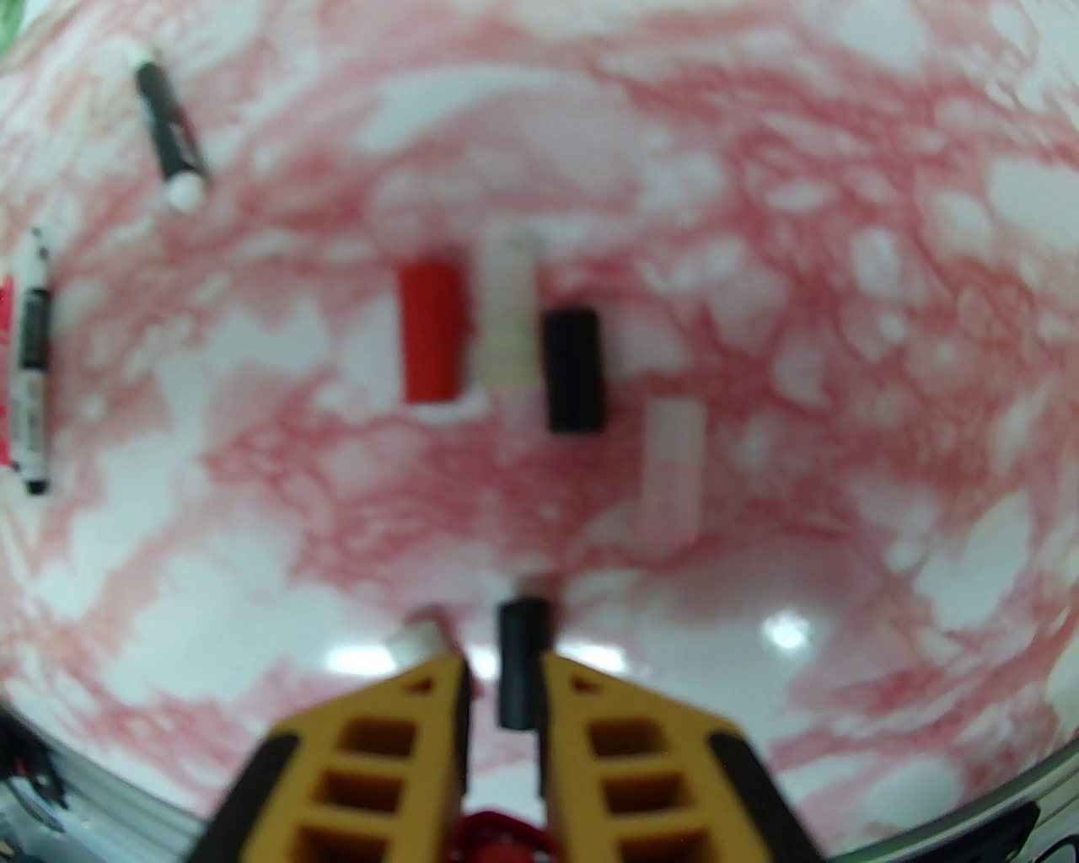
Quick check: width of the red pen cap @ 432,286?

approximately 17 mm

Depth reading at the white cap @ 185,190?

approximately 177 mm

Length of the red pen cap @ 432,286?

approximately 38 mm

